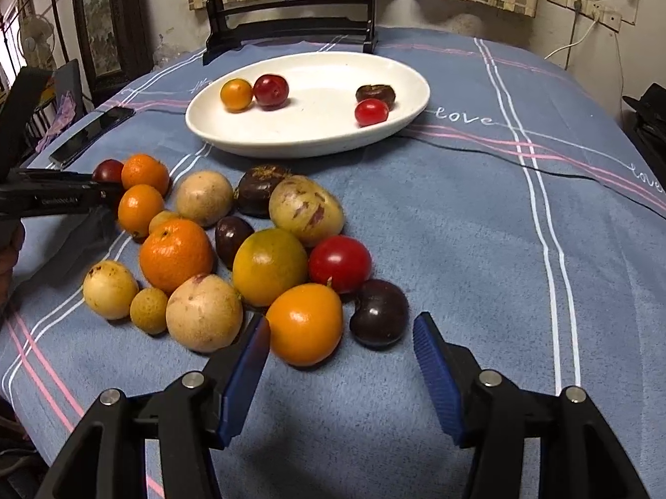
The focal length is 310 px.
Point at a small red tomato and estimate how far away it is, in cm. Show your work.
Position in the image: (340, 263)
Opposite edges: (313, 250), (368, 277)
Apparent size = √((368 - 313)² + (277 - 250)²) = 61 px
Actual size ≈ 3.1 cm
Depth = focal length × actual size / apparent size = 310 × 3.1 / 61 = 15.8 cm
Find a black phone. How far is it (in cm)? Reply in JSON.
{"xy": [113, 117], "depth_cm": 36.6}
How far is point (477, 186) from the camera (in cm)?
21.8
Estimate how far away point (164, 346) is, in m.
0.142
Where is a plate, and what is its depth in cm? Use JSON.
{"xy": [315, 124], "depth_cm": 28.3}
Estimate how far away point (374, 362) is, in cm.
13.9
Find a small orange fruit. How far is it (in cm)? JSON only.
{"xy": [304, 317], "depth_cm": 12.4}
